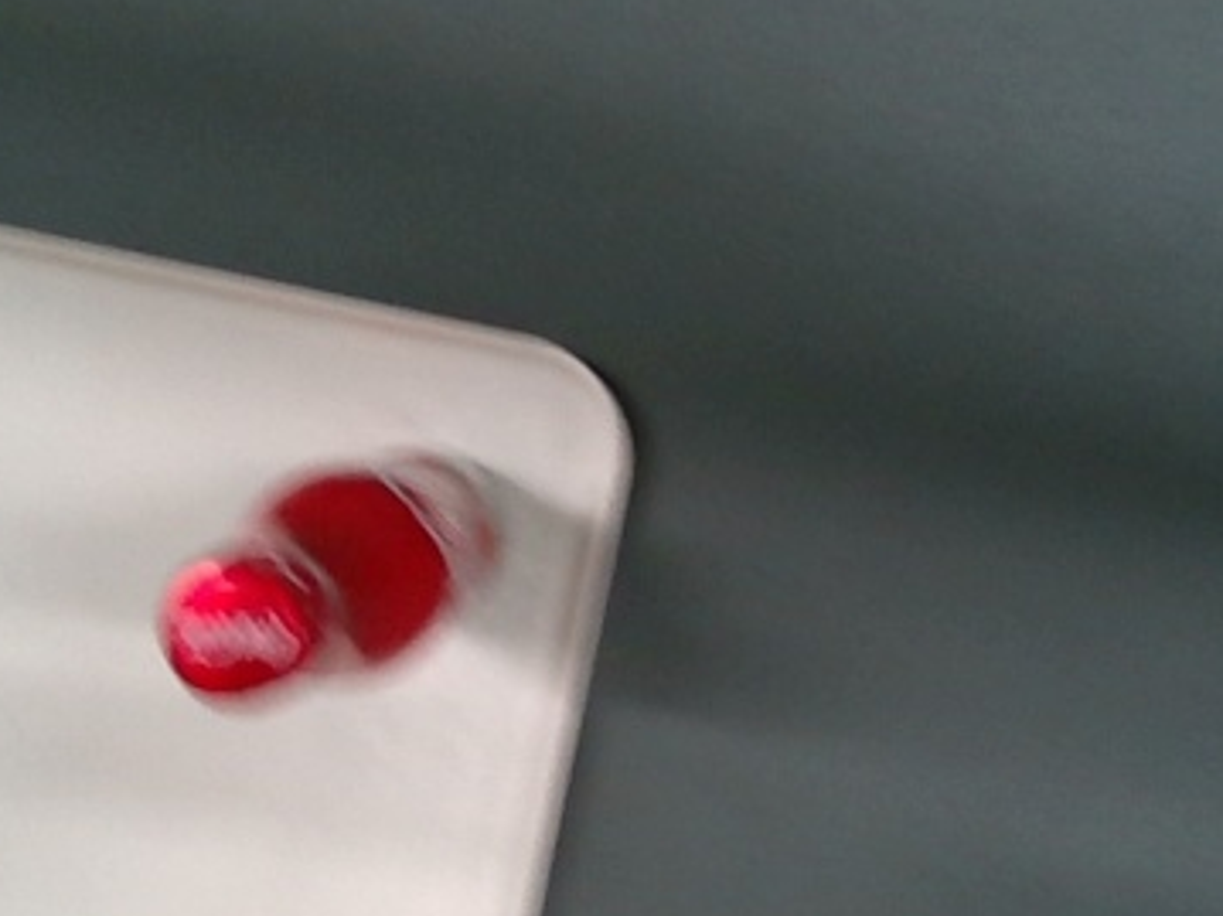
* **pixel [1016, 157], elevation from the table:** 0.0 centimetres
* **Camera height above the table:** 41.8 centimetres
